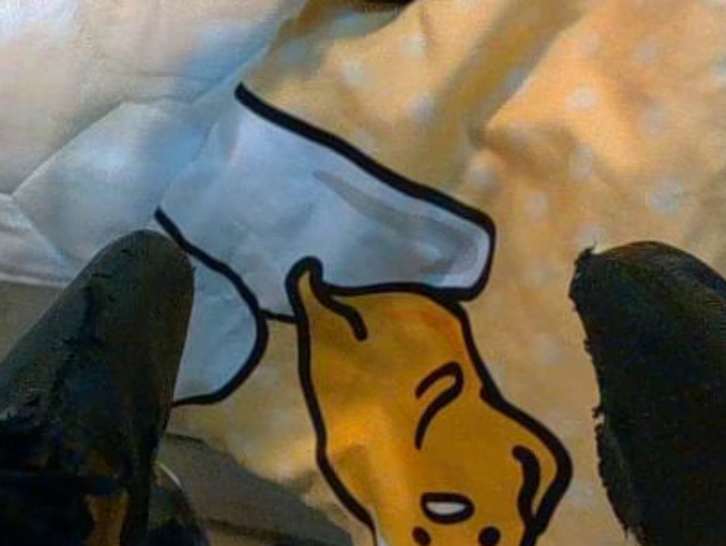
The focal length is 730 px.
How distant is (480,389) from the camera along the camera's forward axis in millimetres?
290

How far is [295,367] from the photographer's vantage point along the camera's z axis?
333mm

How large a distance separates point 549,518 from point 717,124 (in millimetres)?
152

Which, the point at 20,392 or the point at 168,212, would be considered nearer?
the point at 20,392

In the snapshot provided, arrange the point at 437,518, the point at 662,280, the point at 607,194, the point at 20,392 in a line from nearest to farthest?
the point at 20,392 < the point at 662,280 < the point at 607,194 < the point at 437,518

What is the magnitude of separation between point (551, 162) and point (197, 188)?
0.483ft

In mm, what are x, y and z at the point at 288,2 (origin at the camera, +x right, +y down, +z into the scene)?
(-34, -123, 320)

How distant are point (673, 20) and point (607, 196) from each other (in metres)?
0.064

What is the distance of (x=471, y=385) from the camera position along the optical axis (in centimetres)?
29.3

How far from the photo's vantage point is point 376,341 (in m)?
0.315

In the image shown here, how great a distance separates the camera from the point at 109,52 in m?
0.335

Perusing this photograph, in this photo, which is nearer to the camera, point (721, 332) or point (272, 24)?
point (721, 332)

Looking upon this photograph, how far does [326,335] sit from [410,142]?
96mm

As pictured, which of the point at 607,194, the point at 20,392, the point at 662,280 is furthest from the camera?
the point at 607,194

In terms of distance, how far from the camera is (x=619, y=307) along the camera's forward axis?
0.301 ft

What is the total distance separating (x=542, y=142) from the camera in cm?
26.6

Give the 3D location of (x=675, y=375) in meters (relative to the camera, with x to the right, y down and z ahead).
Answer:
(0.033, 0.011, 0.080)

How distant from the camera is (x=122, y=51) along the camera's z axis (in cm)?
33.4

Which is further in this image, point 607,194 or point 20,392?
point 607,194

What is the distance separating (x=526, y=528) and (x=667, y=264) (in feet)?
0.719

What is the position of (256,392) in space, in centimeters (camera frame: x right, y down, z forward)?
(-5.0, 5.6, 34.3)

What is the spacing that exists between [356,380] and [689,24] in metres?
0.194

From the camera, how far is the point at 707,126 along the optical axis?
0.789 ft
